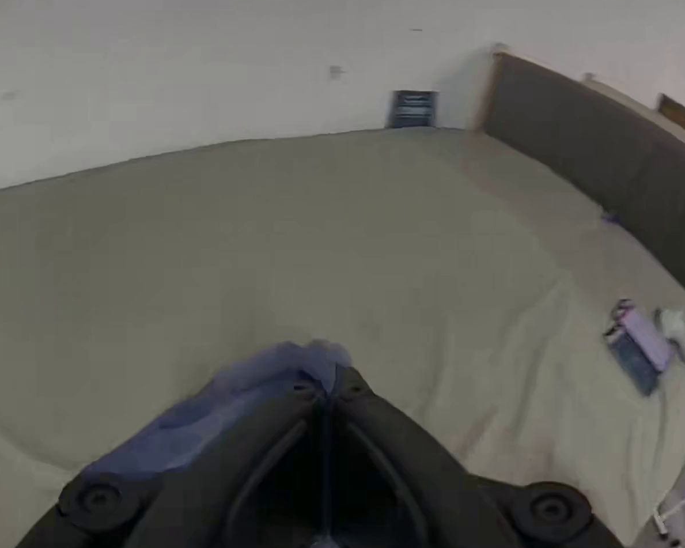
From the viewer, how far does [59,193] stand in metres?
0.607

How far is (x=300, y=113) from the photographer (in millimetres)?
903

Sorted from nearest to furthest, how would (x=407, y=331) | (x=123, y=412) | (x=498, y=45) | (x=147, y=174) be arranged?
(x=123, y=412) → (x=407, y=331) → (x=147, y=174) → (x=498, y=45)

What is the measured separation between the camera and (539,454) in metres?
0.327

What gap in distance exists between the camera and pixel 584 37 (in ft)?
3.320

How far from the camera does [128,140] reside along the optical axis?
742 millimetres

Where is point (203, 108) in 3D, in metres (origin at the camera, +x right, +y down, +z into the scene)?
(-0.391, -0.456, 0.776)

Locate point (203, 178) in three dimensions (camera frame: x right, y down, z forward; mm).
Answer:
(-321, -214, 686)

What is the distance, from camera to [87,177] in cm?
66.9

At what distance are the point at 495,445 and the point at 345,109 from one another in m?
0.969

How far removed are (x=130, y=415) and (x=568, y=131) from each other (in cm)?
113.6

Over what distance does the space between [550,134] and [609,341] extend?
654 mm

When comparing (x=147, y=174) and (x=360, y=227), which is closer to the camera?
(x=360, y=227)

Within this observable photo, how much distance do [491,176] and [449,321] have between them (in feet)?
1.707

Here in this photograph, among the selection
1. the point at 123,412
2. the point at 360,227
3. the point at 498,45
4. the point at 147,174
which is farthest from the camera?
the point at 498,45

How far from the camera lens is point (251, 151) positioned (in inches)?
31.83

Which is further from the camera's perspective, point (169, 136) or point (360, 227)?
point (169, 136)

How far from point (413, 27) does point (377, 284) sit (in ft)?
2.836

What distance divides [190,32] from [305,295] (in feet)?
2.421

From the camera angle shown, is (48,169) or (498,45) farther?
(498,45)

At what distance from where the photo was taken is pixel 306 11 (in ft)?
2.259

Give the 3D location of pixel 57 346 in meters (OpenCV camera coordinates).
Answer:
(-0.396, 0.118, 0.340)

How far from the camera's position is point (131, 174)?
2.239ft
